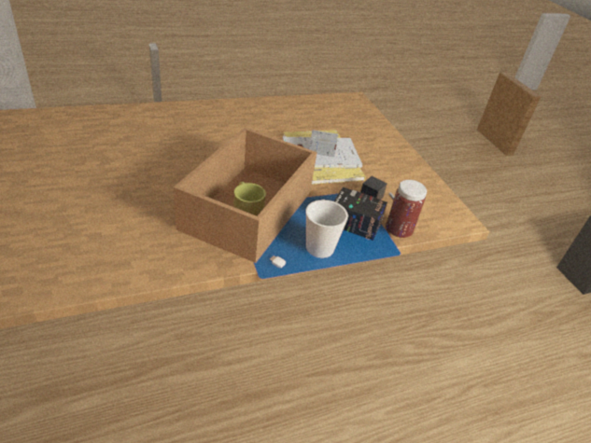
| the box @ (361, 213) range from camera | 112.5 cm |
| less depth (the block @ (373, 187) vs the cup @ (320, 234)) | the cup |
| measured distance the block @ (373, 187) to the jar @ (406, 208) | 14.8 cm |
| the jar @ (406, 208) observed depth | 111.1 cm |
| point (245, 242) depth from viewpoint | 103.4 cm |
